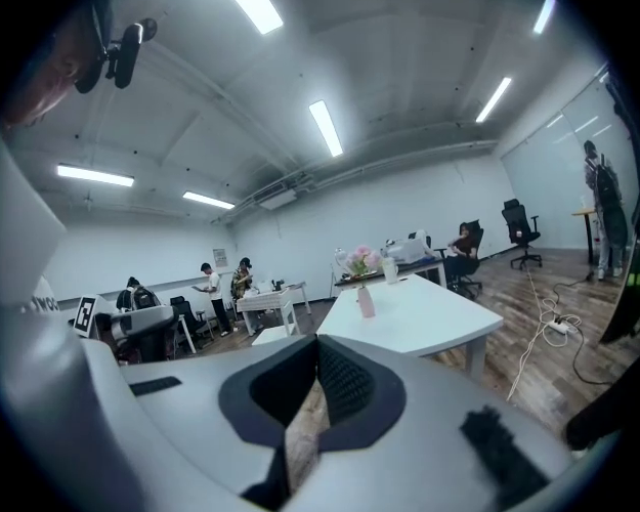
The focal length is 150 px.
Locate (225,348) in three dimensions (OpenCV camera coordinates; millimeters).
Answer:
(-1725, 1695, 2315)

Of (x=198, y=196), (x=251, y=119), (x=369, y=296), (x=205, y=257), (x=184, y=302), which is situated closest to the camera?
(x=369, y=296)

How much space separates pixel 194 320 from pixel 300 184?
13.223 ft

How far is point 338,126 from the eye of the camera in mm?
2720

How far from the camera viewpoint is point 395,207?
134.73 inches

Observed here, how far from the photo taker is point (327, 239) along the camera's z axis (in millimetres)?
3962

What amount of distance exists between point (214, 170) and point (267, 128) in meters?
1.437

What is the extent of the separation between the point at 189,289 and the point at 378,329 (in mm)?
4545

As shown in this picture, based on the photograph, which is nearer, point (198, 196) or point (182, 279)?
point (198, 196)

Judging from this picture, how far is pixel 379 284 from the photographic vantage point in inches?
45.46

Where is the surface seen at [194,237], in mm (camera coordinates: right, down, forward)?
(-3515, -538, 3599)

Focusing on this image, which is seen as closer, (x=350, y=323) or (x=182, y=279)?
(x=350, y=323)

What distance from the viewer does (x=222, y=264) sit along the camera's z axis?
4.317 metres

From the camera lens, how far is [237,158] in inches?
102.91

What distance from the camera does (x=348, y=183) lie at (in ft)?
12.397

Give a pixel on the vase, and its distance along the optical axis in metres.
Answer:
[368,300], 0.597 metres

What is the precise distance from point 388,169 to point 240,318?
5532 millimetres

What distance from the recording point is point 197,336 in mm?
2722
